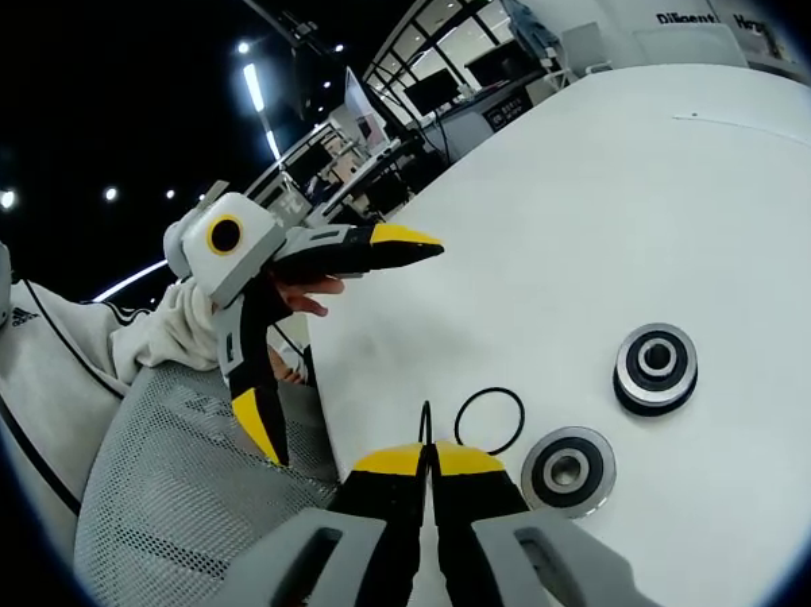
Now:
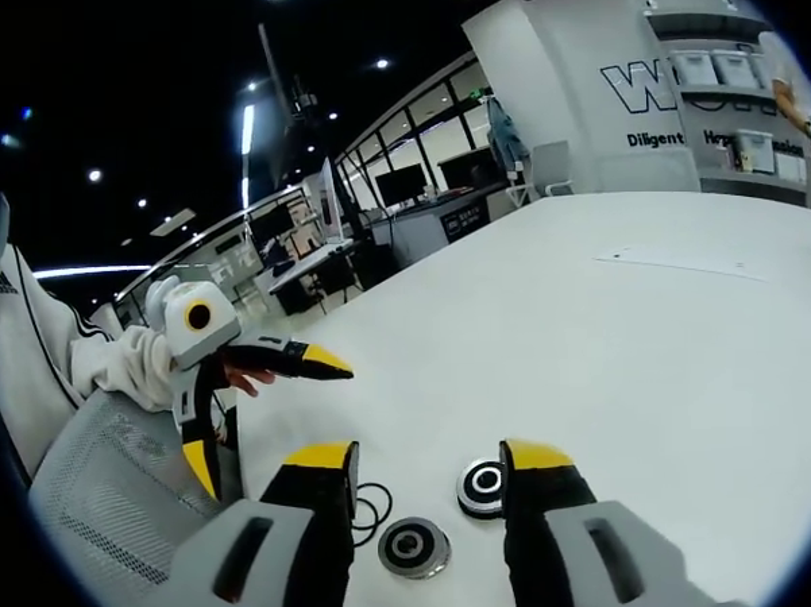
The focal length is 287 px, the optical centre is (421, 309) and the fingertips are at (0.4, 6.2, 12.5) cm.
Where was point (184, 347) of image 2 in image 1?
[217, 279]
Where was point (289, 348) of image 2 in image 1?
[350, 236]
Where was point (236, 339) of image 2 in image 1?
[282, 249]
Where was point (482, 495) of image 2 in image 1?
[654, 380]
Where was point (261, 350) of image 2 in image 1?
[315, 251]
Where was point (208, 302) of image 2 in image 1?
[234, 215]
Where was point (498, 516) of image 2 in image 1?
[678, 406]
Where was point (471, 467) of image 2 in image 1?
[631, 341]
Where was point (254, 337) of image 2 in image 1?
[304, 240]
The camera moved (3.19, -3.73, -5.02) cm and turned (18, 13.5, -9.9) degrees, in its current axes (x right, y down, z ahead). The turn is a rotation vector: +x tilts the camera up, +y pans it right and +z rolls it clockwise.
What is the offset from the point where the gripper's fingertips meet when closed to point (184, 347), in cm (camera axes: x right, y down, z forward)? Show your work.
In image 1: (217, 279)
Lens distortion: too large to triangulate
Depth by eye ≈ 18.4 cm
Right of the camera ≈ -20.6 cm
Down from the camera ≈ 3.3 cm
From the fingertips = (right, down, depth) - fingertips = (-20.6, 3.3, 18.4) - (0.4, 6.2, 12.5) = (-21.0, -2.9, 5.9) cm
Between the fingers? no
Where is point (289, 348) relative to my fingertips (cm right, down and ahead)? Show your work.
In image 1: (350, 236)
Lens distortion: too large to triangulate
Depth by eye ≈ 23.8 cm
Right of the camera ≈ -11.9 cm
Down from the camera ≈ 3.6 cm
From the fingertips = (right, down, depth) - fingertips = (-11.9, 3.6, 23.8) - (0.4, 6.2, 12.5) = (-12.3, -2.6, 11.3) cm
Between the fingers? no
